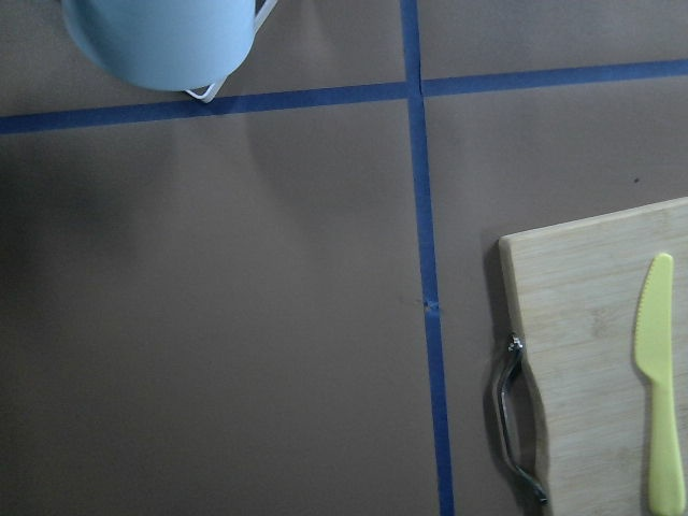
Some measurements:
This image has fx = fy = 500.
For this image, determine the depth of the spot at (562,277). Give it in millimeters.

It's 301 mm away.

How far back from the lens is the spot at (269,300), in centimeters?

Maybe 30.4 cm.

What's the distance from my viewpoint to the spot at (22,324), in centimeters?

Close to 29.5 cm.

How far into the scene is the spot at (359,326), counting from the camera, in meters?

Approximately 0.310 m.

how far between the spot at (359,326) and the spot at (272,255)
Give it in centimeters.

About 6.9 cm, straight-line.

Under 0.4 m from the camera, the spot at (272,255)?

yes

